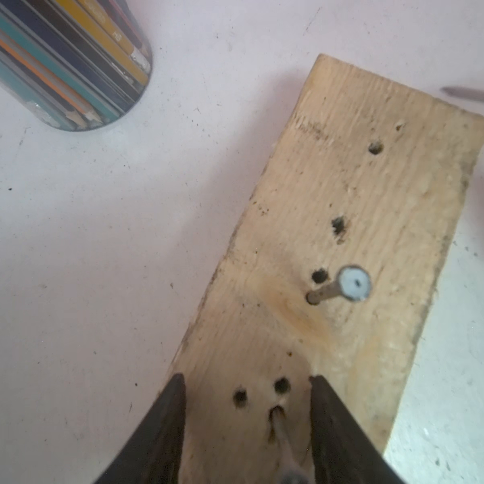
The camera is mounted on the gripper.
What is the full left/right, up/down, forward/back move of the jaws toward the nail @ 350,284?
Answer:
2.3 centimetres right; 5.2 centimetres up; 1.3 centimetres back
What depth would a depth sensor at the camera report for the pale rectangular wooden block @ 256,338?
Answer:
10.2 centimetres
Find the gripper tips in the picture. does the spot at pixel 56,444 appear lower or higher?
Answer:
lower
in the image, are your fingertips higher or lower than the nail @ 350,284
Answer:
lower
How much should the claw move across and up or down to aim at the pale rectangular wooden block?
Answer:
0.4 centimetres right; 1.0 centimetres up
